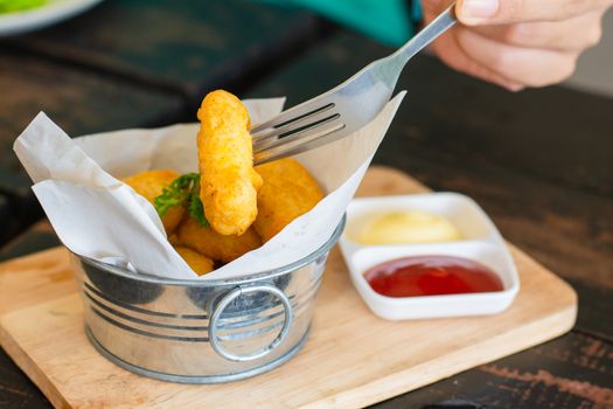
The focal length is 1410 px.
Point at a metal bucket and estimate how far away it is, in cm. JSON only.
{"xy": [201, 318], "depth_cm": 62.6}
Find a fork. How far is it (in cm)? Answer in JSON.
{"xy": [341, 103], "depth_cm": 65.7}
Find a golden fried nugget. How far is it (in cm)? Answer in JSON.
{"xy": [227, 164], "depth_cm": 61.9}
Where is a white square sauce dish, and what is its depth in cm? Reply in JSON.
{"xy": [426, 256], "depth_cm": 73.1}
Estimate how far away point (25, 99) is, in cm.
91.8
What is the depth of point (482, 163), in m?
0.88
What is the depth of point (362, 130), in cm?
68.3
